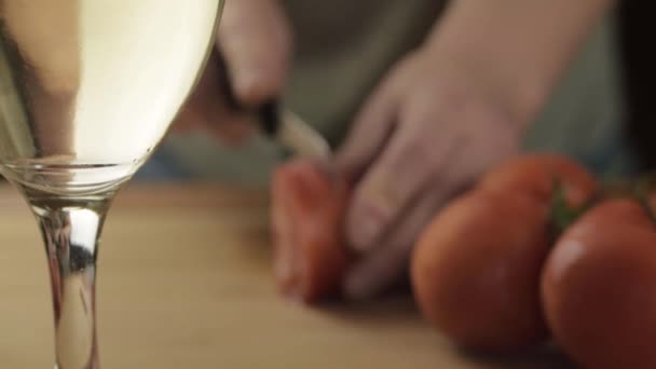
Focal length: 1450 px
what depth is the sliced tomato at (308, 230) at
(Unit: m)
0.680 metres.

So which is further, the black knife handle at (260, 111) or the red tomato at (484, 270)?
The black knife handle.

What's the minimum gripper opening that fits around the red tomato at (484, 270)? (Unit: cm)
6.5 centimetres.

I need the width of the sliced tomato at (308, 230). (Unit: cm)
3.3 centimetres.

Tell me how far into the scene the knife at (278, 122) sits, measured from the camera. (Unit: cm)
78.7 centimetres.

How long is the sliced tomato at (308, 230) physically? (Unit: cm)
6.7 centimetres.

